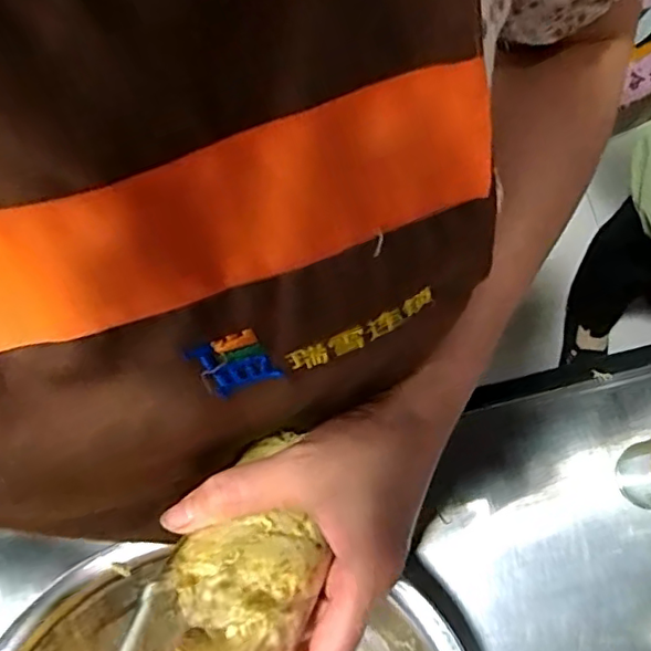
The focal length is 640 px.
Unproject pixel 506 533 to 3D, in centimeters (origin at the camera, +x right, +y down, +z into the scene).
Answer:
(17.8, 20.4, 60.0)

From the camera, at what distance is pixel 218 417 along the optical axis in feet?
0.727

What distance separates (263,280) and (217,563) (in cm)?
12.9

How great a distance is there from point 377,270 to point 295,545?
0.137 m

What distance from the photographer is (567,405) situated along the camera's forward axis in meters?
0.622

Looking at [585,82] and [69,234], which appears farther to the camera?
[585,82]

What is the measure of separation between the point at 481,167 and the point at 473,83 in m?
0.024

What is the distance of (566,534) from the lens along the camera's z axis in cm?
58.6

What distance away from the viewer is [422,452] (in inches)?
11.10

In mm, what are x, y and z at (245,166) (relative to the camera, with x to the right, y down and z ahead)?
(-18, -38, 164)

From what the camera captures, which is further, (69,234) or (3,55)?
(69,234)

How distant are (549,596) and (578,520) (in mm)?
78

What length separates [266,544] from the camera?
264 mm

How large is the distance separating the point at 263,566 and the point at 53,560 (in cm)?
43.7

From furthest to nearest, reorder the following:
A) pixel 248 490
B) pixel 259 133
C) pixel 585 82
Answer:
pixel 585 82
pixel 248 490
pixel 259 133

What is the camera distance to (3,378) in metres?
0.189

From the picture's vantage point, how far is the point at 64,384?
7.66 inches

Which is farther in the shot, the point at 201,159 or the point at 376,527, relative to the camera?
the point at 376,527

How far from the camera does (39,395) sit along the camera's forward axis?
194 mm

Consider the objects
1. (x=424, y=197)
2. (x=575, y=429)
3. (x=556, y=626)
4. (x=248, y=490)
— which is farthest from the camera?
(x=575, y=429)

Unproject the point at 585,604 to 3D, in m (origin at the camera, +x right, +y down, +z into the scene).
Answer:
(0.240, 0.258, 0.552)

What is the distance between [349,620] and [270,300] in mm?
151

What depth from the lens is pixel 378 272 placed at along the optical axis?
19.1cm
